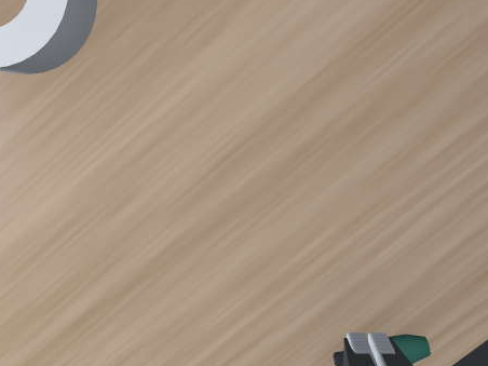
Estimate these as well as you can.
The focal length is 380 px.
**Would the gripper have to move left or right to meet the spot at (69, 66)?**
Left.

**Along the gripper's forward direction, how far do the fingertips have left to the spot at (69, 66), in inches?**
0.3 inches.

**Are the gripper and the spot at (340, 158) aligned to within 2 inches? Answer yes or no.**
No.

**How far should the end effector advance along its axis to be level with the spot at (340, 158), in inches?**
0.5 inches.

